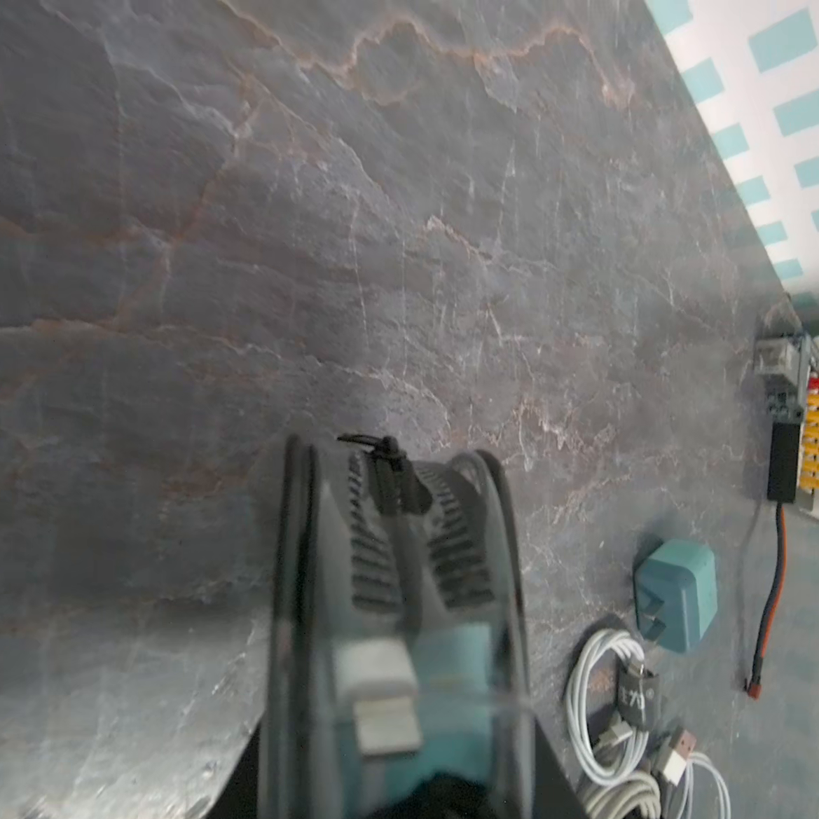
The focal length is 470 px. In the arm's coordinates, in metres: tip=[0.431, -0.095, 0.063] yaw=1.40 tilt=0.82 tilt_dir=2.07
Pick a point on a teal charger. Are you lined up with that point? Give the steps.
Teal charger: at (454, 698)
Going straight down, the gripper lands at: (281, 600)
Offset right in the image ≈ -0.020 m (measured in the arm's xy plane; from this camera angle, the point appears right of the landing spot)
Offset up in the image ≈ 0.019 m (measured in the arm's xy plane; from this camera angle, the point appears below the landing spot)
Image right, in the arm's axes = (cos(yaw), sin(yaw)) = (cos(1.40), sin(1.40)) = (0.170, 0.985)
Image up, in the arm's axes = (-sin(yaw), cos(yaw)) = (-0.985, 0.170)
Move = offset right × image right + offset up × image up = -0.020 × (0.170, 0.985) + 0.019 × (-0.985, 0.170) = (-0.022, -0.016) m
Goal = tip + move = (0.431, -0.095) + (-0.022, -0.016) = (0.409, -0.111) m
Length of the move = √((-0.022)² + (-0.016)²) = 0.027 m
Lined up (within 0.02 m)? 0.027 ≥ 0.02, so no
